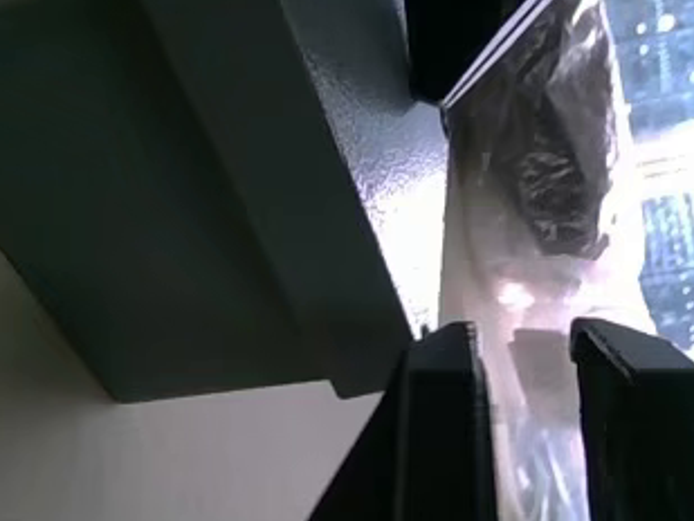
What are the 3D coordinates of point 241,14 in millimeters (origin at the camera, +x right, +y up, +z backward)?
(-11, 25, -91)

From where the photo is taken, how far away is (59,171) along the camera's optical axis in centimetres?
11.2

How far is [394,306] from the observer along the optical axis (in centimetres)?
11.3

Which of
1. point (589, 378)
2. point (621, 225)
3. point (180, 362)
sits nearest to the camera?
point (589, 378)

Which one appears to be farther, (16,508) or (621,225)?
(621,225)

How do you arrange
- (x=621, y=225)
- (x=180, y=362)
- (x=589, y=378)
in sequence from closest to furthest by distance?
(x=589, y=378) < (x=180, y=362) < (x=621, y=225)

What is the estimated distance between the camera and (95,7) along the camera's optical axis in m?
0.10

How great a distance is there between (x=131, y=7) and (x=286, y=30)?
0.055 feet

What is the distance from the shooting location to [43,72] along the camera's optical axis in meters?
0.10

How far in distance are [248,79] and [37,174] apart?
34 millimetres

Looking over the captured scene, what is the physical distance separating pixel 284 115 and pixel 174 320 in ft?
0.13

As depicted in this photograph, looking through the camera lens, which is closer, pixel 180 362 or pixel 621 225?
pixel 180 362

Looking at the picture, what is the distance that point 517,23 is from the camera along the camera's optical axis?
14.0 centimetres

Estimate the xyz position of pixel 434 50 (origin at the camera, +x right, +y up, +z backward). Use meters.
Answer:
(0.014, 0.033, -0.138)

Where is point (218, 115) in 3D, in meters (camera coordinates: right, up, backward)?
(-0.014, 0.016, -0.099)

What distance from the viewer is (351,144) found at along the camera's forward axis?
0.10 m

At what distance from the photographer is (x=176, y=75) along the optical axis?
9.7 centimetres

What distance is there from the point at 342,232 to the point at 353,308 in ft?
0.04

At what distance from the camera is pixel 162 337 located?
0.419 feet

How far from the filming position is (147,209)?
11.3 cm
